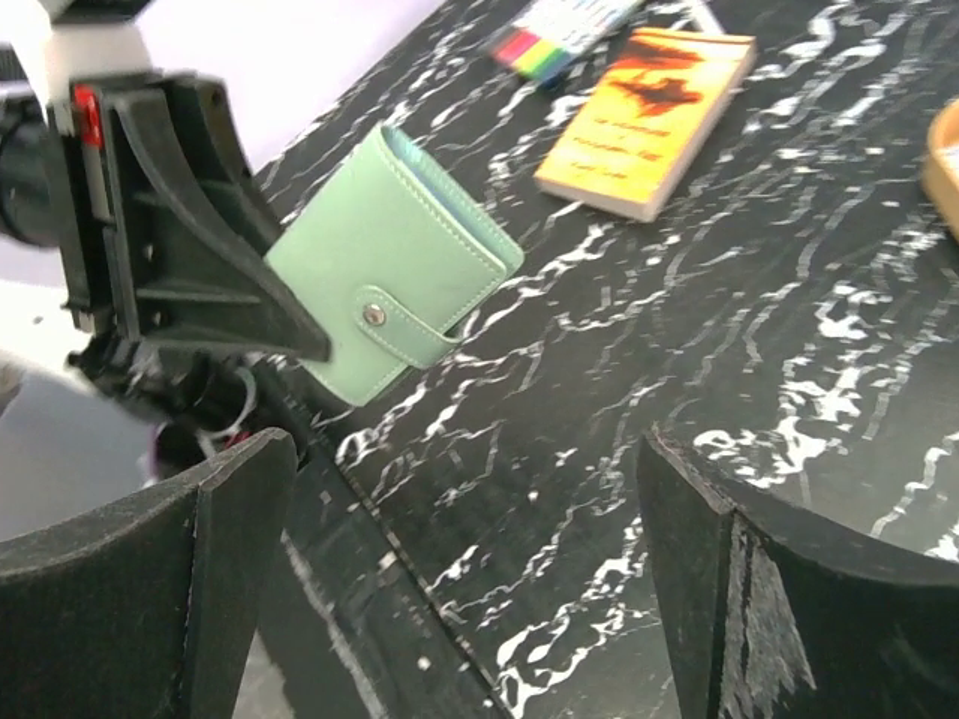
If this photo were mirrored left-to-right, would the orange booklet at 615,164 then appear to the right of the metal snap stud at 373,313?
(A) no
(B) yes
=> A
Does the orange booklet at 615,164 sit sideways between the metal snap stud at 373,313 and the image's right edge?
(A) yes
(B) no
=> A
